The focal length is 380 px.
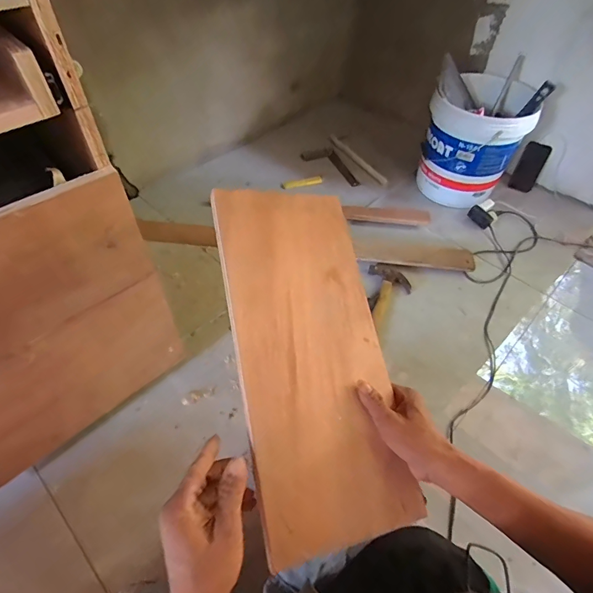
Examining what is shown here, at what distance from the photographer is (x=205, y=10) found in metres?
1.13

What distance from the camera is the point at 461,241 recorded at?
1.23 metres

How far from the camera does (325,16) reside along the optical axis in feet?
4.72

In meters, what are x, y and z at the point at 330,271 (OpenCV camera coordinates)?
(0.046, -0.034, 0.517)

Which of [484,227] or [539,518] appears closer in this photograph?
[539,518]

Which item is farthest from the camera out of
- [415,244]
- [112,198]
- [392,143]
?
[392,143]

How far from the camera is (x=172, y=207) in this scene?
1.23 meters

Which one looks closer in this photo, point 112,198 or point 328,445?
point 328,445

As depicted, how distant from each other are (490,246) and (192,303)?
36.33 inches

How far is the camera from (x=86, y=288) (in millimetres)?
576

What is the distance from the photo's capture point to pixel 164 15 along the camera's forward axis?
1.07 metres

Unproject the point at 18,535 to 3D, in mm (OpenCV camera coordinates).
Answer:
(-520, 448, 713)

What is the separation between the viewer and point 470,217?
1.25 meters

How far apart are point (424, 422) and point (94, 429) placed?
0.70 meters

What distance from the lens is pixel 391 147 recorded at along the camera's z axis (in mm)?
1637

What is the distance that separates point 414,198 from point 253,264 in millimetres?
1040

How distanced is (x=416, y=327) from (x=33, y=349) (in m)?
0.84

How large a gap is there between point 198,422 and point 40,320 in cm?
39.2

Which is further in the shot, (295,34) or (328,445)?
(295,34)

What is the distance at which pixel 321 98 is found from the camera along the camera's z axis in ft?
5.11

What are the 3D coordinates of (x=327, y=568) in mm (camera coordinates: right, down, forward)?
(38, 340, 476)

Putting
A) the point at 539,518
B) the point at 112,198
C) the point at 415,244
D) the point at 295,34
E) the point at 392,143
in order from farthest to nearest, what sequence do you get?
the point at 392,143 → the point at 295,34 → the point at 415,244 → the point at 112,198 → the point at 539,518

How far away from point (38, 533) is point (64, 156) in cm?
68.6
